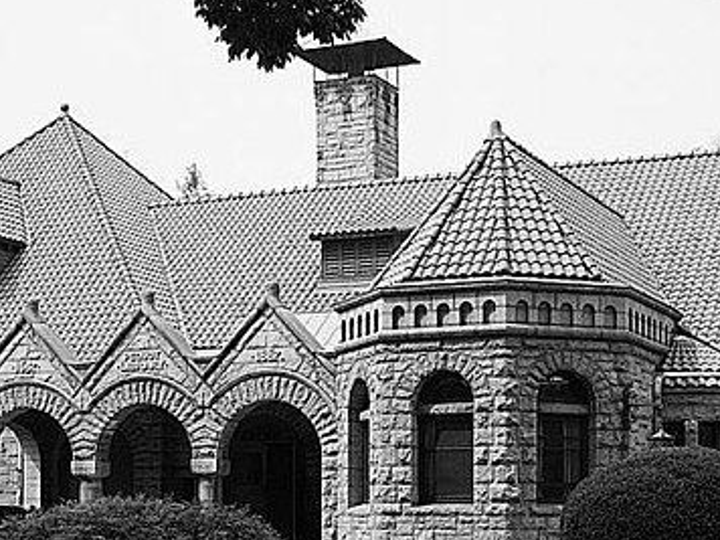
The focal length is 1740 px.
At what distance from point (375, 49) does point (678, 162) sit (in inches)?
281

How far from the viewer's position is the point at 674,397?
2725cm

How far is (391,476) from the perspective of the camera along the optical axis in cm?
2493

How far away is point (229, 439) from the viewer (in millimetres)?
28858

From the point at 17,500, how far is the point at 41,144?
28.5 feet

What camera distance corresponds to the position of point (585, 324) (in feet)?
81.1

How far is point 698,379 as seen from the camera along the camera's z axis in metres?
27.1

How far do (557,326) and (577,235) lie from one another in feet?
8.65

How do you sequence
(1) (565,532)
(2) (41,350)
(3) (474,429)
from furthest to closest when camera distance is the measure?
(2) (41,350)
(3) (474,429)
(1) (565,532)

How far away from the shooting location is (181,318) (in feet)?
107

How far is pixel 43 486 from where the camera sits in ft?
111

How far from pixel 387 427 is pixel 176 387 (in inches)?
197

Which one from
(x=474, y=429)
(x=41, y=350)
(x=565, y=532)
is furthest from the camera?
(x=41, y=350)

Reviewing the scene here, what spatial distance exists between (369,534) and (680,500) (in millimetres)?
7324

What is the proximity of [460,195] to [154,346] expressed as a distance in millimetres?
6160

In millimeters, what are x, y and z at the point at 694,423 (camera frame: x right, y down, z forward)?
(5209, 2392, 27080)

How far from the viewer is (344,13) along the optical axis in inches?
570

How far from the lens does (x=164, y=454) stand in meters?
32.7

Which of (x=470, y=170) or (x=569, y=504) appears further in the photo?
(x=470, y=170)

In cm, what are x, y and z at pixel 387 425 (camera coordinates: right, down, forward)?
(39, 224, 2507)

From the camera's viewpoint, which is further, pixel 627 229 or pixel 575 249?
pixel 627 229

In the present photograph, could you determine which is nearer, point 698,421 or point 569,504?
point 569,504

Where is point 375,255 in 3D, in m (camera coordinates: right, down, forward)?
(0.28, -0.26, 32.67)
